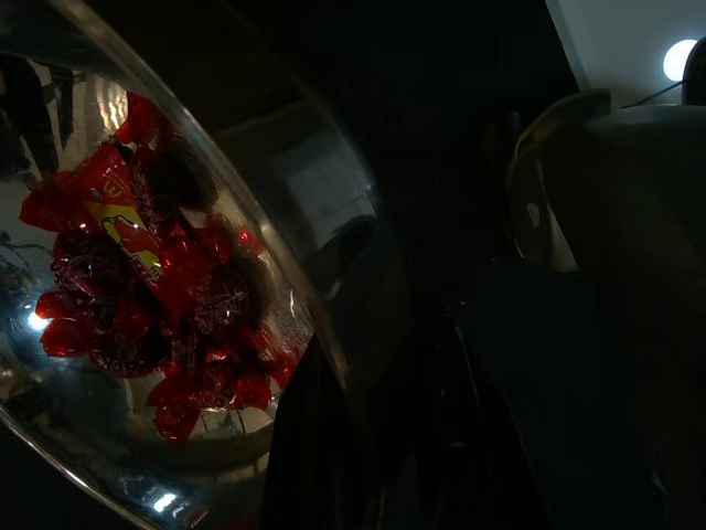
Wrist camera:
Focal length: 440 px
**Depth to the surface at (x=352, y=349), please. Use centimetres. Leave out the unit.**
6.6

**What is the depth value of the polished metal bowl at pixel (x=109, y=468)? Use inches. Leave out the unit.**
7.6

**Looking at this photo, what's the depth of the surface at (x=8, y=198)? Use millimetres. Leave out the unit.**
157

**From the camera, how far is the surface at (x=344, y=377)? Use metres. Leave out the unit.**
0.066

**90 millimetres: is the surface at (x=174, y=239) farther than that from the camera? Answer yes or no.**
Yes

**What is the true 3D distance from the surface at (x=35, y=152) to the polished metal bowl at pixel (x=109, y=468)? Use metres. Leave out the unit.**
0.137

